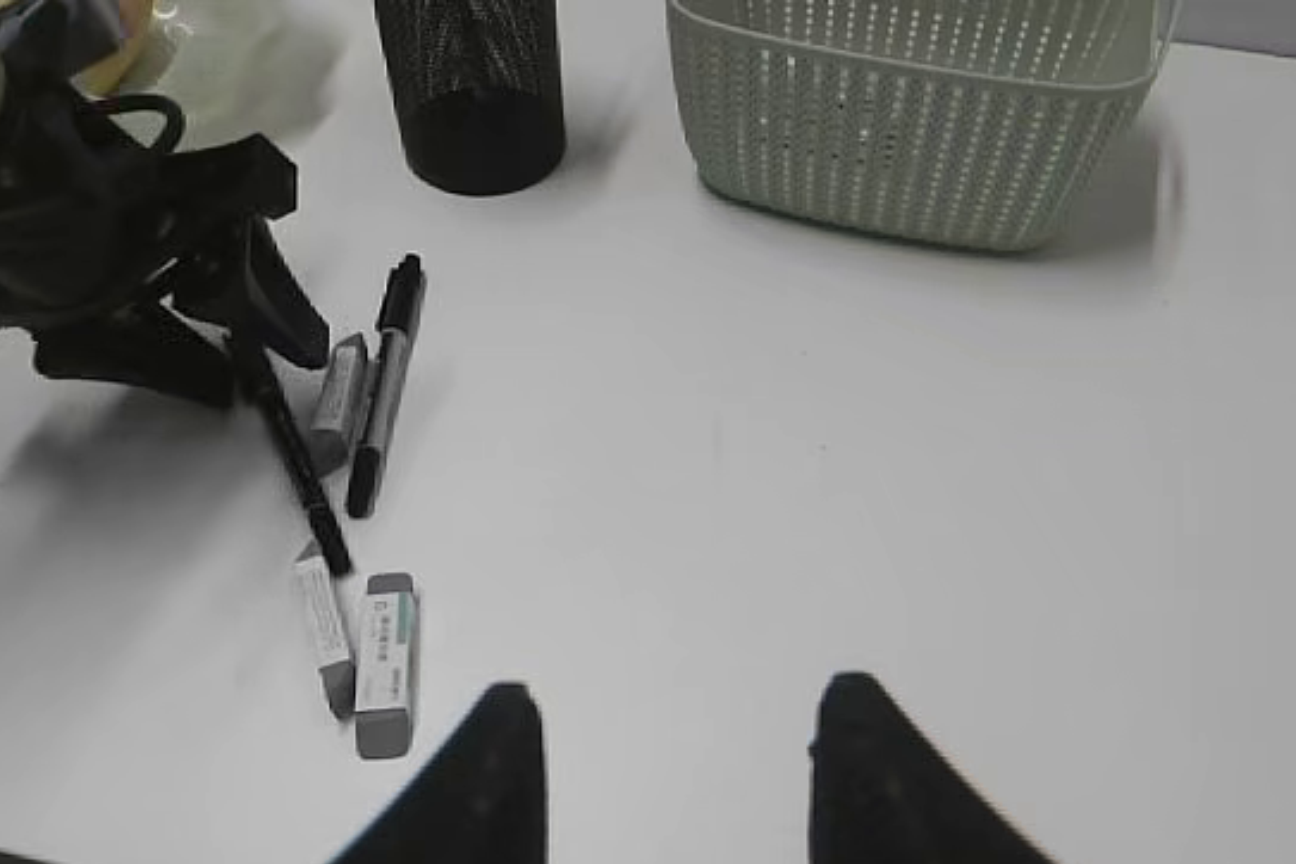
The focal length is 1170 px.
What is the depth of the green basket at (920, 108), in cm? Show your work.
Actual span ≈ 17.7 cm
Opposite edges: (683, 126), (1130, 126)
Span in the image = 1130 − 683 = 447 px
Depth = focal length × actual span / span in the image = 1170 × 17.7 / 447 = 46.3 cm
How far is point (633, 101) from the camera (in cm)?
55.9
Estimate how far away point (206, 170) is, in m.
0.365
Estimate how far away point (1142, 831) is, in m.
0.339
